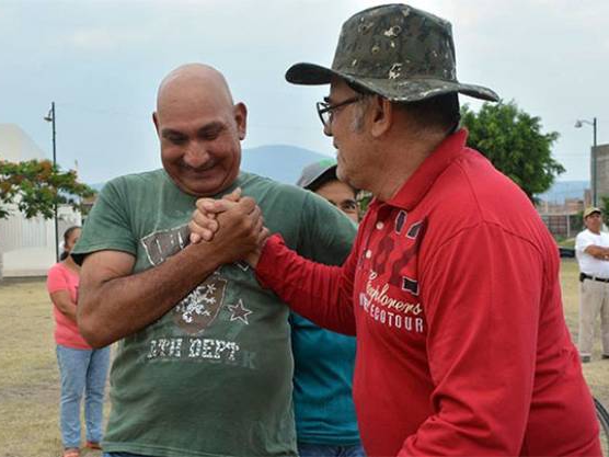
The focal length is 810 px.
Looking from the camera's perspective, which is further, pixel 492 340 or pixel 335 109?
pixel 335 109

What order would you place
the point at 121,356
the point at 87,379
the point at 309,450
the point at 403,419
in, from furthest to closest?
1. the point at 87,379
2. the point at 309,450
3. the point at 121,356
4. the point at 403,419

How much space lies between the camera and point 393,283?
1778 millimetres

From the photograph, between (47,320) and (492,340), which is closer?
(492,340)

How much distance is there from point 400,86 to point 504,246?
1.53 ft

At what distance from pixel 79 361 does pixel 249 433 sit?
4393mm

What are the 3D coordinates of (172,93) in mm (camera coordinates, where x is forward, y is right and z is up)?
(2346, -385, 393)

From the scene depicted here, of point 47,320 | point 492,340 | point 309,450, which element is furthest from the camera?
point 47,320

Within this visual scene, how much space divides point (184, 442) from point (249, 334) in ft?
1.13

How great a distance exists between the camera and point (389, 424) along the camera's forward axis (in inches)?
73.4

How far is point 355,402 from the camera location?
80.4 inches

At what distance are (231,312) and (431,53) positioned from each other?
922mm

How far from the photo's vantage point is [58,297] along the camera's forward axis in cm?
641

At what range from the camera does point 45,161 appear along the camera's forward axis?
35.2 m

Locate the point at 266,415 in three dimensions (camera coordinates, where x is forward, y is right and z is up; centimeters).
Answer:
(234, -11, -54)

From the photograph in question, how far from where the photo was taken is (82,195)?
35595 mm

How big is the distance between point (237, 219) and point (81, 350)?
4.48 metres

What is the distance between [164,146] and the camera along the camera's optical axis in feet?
7.82

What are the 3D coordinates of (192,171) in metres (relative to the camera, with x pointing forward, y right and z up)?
(2.38, -0.33, 0.17)

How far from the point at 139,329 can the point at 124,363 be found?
0.48 feet

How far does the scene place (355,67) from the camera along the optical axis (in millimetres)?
1927

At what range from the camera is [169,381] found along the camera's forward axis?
2248 mm

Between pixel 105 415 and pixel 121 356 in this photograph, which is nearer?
pixel 121 356
